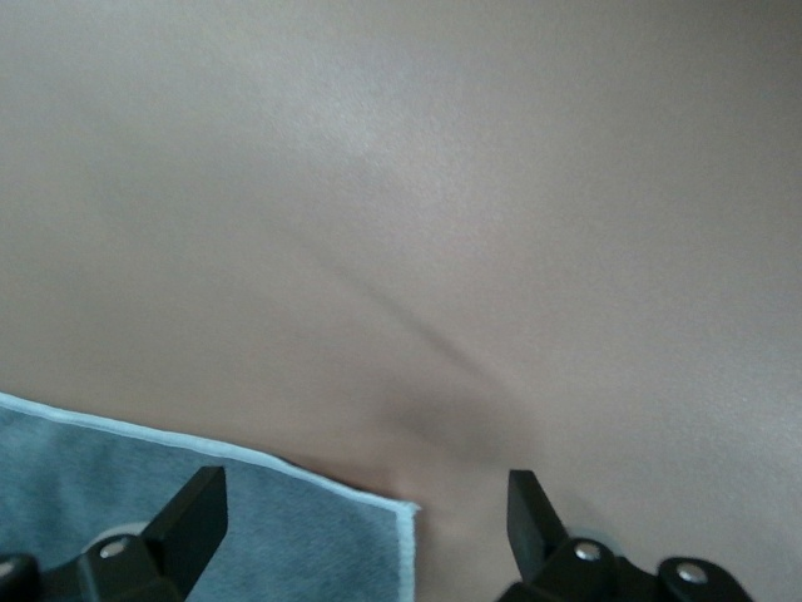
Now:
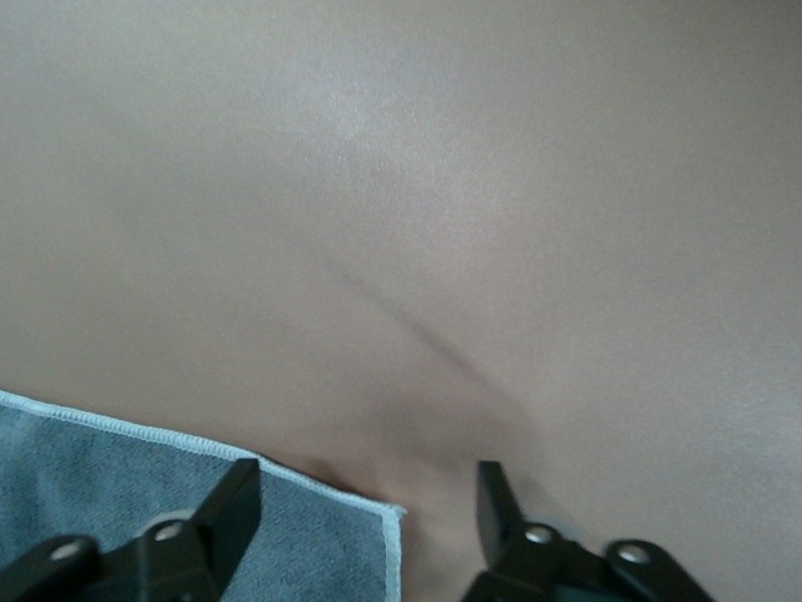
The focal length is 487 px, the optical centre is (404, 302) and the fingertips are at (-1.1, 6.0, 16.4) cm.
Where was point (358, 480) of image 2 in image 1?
[373, 479]
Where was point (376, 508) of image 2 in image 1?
[391, 505]
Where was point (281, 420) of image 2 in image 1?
[294, 422]
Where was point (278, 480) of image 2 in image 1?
[295, 481]
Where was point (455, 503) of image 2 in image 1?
[467, 499]
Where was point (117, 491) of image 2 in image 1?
[138, 493]
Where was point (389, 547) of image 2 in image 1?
[402, 541]
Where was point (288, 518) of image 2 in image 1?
[305, 516]
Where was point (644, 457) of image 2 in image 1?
[638, 453]
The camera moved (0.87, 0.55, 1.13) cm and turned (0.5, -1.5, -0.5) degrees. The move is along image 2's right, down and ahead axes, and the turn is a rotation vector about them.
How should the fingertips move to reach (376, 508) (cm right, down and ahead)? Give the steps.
Match in image 1: (391, 505)
Lens distortion: small
Without the rotation = (391, 505) rotated by (-0.5, 1.5, 0.5) degrees = (402, 510)
Shift in x = 402 - 376 = 26 px
Pixels from centre = 402 - 404 = -2 px
Depth = (focal length * move right - pixels from centre * move ahead) / shift = (487 * 0.87 - (-2) * 1.13) / 26 = (423.69 - (-2.26)) / 26 = 425.95 / 26 = 16.4 cm
Right of the camera = (x - centre x) * depth / focal length = (376 - 404) * 16.4 / 487 = -0.9 cm
Down from the camera = (y - centre y) * depth / focal length = (508 - 302) * 16.4 / 487 = 6.9 cm
From the fingertips = (right, down, depth) - fingertips = (-0.9, 6.9, 16.4) - (-1.1, 6.0, 16.4) = (0.2, 0.9, 0.0) cm
Between the fingers? yes
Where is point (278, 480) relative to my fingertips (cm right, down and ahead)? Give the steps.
Match in image 1: (295, 481)
Lens distortion: small
Without the rotation = (295, 481) rotated by (-0.5, 1.5, 0.5) degrees = (306, 484)
Shift in x = 306 - 278 = 28 px
Pixels from centre = 306 - 404 = -98 px
Depth = (focal length * move right - pixels from centre * move ahead) / shift = (487 * 0.87 - (-98) * 1.13) / 28 = (423.69 - (-110.74)) / 28 = 534.43 / 28 = 19.1 cm
Right of the camera = (x - centre x) * depth / focal length = (278 - 404) * 19.1 / 487 = -4.9 cm
Down from the camera = (y - centre y) * depth / focal length = (480 - 302) * 19.1 / 487 = 7.0 cm
From the fingertips = (right, down, depth) - fingertips = (-4.9, 7.0, 19.1) - (-1.1, 6.0, 16.4) = (-3.8, 1.0, 2.7) cm
Between the fingers? no
